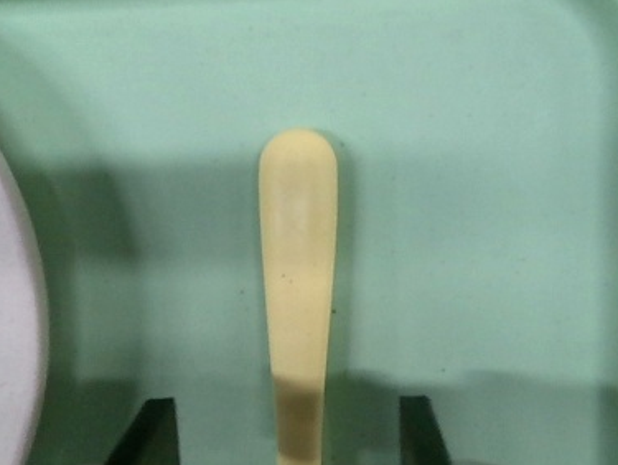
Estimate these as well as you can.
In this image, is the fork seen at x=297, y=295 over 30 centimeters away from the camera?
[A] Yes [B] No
B
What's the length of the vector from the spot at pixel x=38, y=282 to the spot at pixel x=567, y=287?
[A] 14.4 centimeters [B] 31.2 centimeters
A
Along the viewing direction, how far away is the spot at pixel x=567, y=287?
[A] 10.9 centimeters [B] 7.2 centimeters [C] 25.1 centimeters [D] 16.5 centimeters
D
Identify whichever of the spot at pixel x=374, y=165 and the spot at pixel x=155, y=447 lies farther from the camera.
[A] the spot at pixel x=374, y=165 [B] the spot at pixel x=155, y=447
A
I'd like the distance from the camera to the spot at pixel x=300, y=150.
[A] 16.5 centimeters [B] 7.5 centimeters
A
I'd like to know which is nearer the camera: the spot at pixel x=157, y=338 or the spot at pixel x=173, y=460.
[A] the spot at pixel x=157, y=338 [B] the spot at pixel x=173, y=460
B
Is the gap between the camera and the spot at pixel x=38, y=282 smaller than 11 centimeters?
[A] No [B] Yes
A
